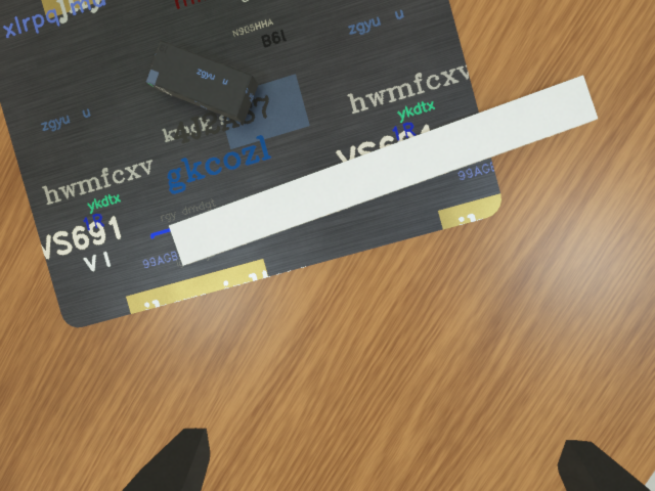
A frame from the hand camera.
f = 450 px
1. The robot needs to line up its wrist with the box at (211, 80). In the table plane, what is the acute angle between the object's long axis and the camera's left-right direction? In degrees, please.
About 22 deg
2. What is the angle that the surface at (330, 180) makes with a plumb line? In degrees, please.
About 90 deg
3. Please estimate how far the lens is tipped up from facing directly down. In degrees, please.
About 5 deg
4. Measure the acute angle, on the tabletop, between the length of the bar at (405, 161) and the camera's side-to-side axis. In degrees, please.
About 19 deg
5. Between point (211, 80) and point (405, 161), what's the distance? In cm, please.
About 11.2 cm
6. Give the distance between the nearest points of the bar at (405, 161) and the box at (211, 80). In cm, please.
About 4.1 cm
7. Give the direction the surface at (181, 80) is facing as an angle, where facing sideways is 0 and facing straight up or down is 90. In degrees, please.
About 90 deg
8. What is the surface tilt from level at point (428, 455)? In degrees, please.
About 0 deg
